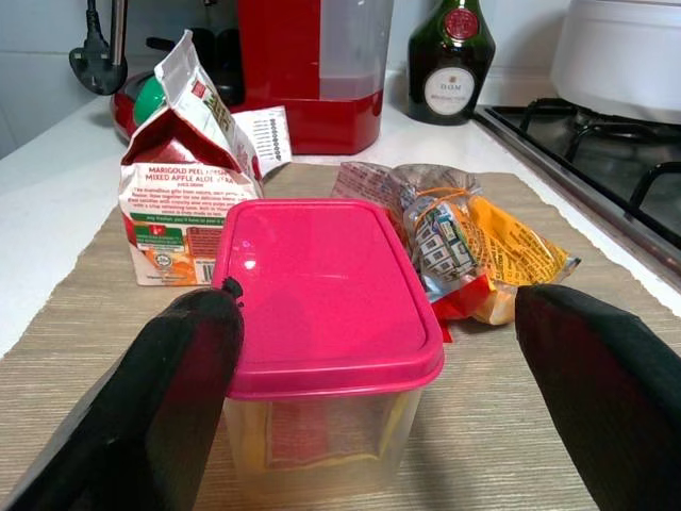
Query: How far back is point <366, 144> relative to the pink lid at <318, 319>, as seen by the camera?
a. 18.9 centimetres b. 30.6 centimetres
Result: b
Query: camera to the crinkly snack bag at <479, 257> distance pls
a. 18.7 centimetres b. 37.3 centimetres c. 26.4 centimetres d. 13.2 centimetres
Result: a
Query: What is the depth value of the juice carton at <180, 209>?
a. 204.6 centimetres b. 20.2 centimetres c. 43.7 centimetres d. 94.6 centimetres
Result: b
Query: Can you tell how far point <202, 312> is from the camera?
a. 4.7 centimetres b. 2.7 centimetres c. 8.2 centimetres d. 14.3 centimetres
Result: c
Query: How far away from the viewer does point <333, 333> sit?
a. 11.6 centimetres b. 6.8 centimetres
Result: a
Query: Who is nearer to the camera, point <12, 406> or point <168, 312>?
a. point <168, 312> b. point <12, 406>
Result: a
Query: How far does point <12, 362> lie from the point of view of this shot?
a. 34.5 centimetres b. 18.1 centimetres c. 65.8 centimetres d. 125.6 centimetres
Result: b
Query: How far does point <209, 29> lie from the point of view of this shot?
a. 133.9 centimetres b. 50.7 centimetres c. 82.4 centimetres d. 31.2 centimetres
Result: b
